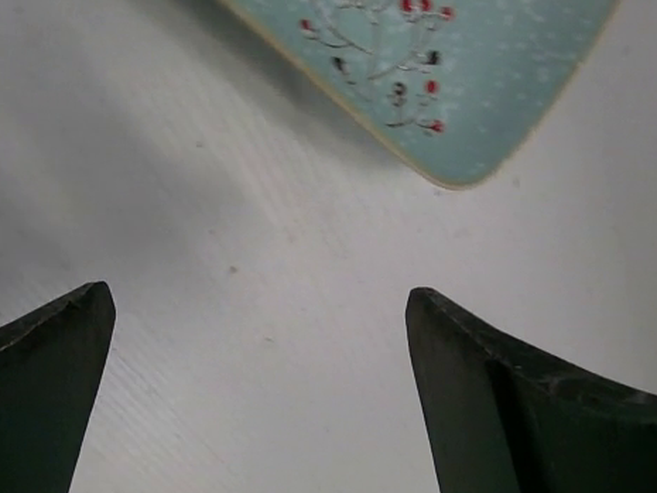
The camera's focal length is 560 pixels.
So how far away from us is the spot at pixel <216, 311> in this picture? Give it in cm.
Its depth is about 20.2 cm.
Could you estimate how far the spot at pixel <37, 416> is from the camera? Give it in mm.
Close to 101 mm.
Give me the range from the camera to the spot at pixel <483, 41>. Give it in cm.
Its depth is about 21.2 cm.
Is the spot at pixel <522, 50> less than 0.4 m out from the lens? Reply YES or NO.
YES.
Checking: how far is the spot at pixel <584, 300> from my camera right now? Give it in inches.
The spot at pixel <584, 300> sits about 11.8 in away.
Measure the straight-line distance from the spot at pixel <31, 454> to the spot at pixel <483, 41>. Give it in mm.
Straight line: 198 mm.
